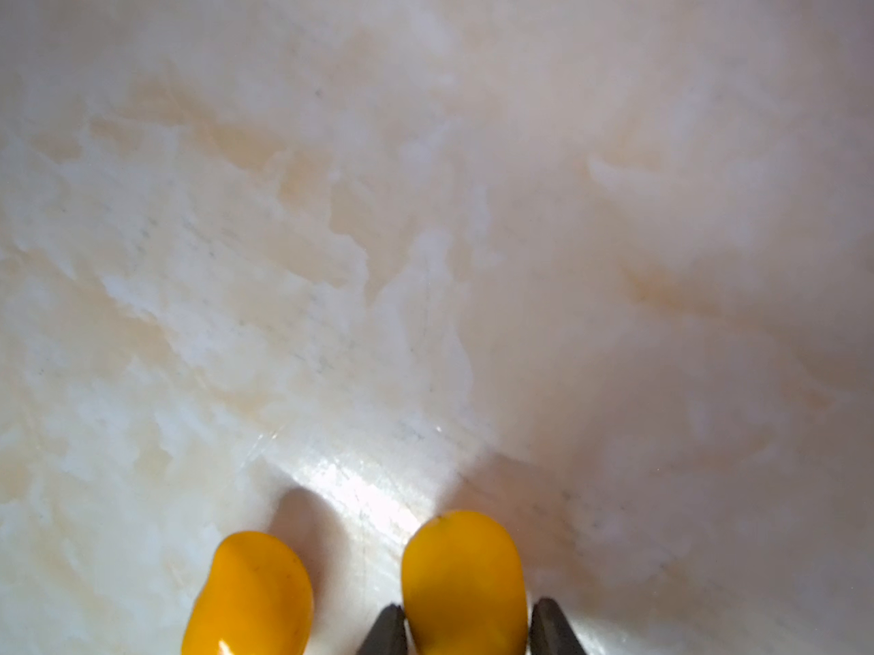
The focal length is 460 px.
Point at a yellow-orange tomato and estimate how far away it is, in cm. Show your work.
Location: (251, 616)
Edge pixels: (194, 606), (306, 643)
Size in pixels = √((306 - 194)² + (643 - 606)²) = 118 px
Physical size ≈ 2.6 cm
Distance from the camera = focal length · physical size / size in pixels = 460 · 2.6 / 118 = 10.1 cm
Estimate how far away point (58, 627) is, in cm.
13.7
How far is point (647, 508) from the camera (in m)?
0.096
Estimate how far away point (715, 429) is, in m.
0.091
